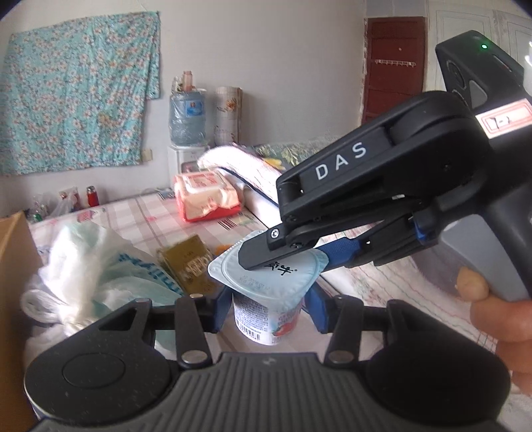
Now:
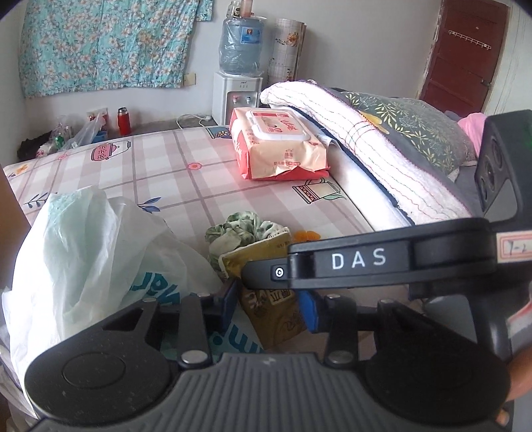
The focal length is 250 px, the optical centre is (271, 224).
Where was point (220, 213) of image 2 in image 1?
[168, 243]
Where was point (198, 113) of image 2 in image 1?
[157, 186]
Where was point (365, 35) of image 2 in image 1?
[297, 86]
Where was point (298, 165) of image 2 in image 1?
[218, 206]
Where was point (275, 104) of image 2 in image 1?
[209, 167]
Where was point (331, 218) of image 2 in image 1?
[243, 235]
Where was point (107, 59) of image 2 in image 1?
[73, 140]
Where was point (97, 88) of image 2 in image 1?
[66, 168]
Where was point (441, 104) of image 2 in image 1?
hidden
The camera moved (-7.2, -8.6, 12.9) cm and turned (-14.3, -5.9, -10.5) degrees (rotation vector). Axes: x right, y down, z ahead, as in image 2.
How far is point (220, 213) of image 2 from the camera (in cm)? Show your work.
Same point in image 1: (168, 243)
Lens distortion: too large to triangulate
Depth ~ 29.1 cm
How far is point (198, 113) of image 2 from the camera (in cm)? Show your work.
Same point in image 1: (157, 186)
Lens distortion: too large to triangulate
Depth ~ 166.9 cm
